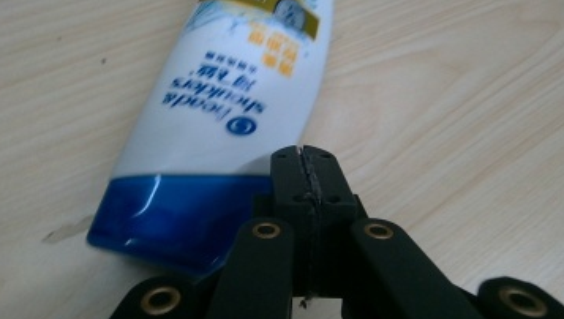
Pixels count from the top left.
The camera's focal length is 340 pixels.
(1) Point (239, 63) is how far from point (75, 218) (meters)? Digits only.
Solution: 0.08
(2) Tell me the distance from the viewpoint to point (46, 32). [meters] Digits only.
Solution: 0.16
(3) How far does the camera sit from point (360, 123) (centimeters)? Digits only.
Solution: 16
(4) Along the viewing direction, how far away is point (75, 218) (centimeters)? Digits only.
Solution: 13
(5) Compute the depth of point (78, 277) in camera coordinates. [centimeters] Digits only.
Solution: 12
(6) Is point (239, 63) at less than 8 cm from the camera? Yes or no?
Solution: No.
